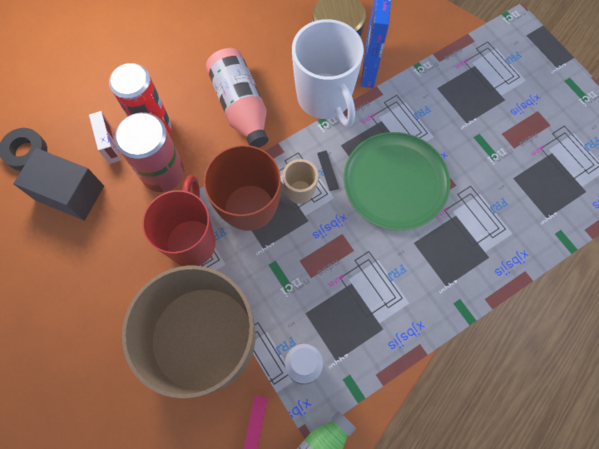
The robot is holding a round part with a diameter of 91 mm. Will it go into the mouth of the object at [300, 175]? no
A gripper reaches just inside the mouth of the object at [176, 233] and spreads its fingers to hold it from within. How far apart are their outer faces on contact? 79 mm
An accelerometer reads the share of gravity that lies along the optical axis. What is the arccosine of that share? 18°
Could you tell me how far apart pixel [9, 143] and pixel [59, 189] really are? 148 mm
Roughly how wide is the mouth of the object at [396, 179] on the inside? 151 mm
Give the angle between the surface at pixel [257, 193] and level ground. 0°
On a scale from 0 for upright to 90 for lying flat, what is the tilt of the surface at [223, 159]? 2°
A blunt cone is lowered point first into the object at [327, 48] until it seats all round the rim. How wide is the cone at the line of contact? 89 mm
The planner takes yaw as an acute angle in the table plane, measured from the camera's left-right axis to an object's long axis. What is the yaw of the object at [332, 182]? 74°
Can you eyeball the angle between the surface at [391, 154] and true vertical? 90°
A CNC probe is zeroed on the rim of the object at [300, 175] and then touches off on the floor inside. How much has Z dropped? 57 mm
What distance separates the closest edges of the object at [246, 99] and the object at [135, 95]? 80 mm
